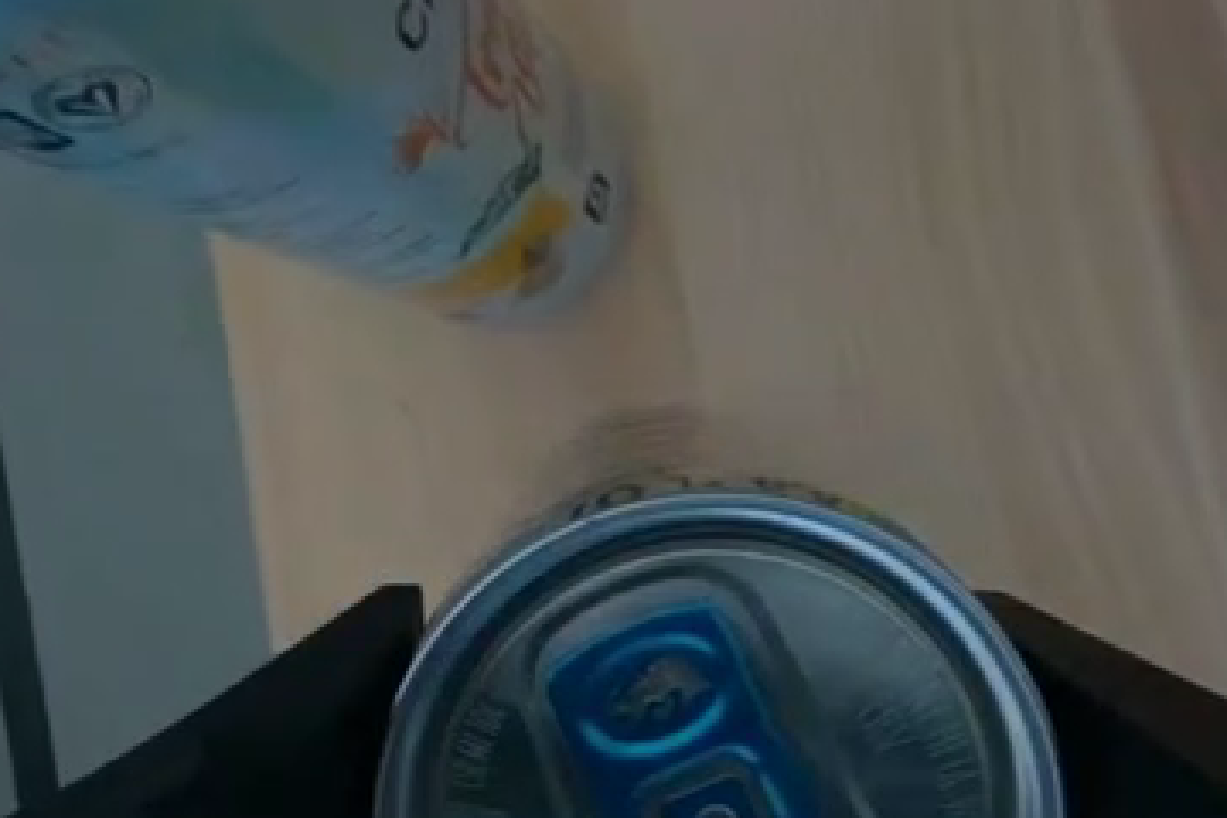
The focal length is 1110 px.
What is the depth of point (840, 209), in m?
0.21
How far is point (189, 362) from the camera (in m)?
1.43
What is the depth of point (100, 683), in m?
1.44
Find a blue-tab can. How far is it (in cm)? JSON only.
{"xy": [720, 806], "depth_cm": 8.2}
